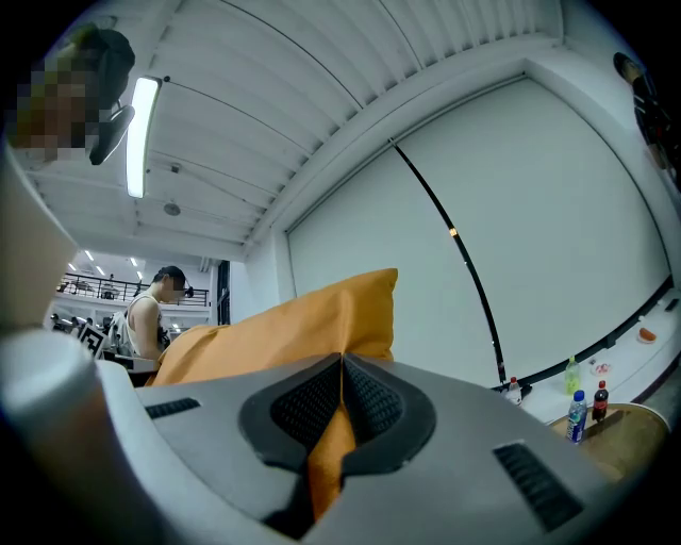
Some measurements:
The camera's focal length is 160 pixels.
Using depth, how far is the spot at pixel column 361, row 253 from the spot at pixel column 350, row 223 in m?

Somewhere around 0.34 metres.

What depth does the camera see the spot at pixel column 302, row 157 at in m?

I'd say 1.52 metres.

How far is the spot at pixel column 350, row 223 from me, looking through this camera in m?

Roughly 1.45 metres from the viewpoint.

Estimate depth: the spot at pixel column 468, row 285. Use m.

Somewhere near 0.81 metres.

